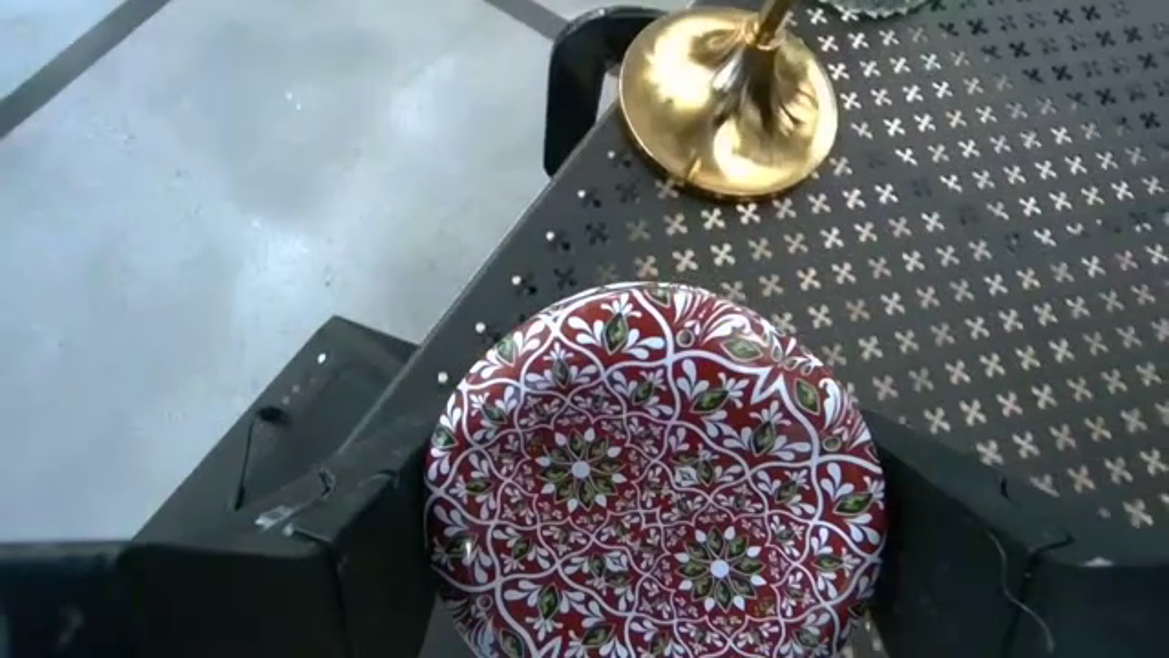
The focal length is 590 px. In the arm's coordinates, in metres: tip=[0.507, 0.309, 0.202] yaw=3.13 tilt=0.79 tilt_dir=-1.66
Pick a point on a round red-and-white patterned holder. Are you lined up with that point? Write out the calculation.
Round red-and-white patterned holder: pixel (658, 477)
Spot straight below the gripper: (643, 438)
Offset right in the image ≈ -0.003 m
Offset up in the image ≈ -0.013 m
Image right, in the arm's axes = (cos(yaw), sin(yaw)) = (cos(3.13), sin(3.13)) = (-1.000, 0.012)
Image up, in the arm's axes = (-sin(yaw), cos(yaw)) = (-0.012, -1.000)
Move = offset right * image right + offset up * image up = -0.003 * (-1.000, 0.012) + (-0.013) * (-0.012, -1.000) = (0.003, 0.013) m
Target = tip + move = (0.507, 0.309) + (0.003, 0.013) = (0.510, 0.322) m
Length of the move = sqrt(0.003^2 + 0.013^2) = 0.013 m
Lined up (within 0.02 m)? 0.013 < 0.02, so yes
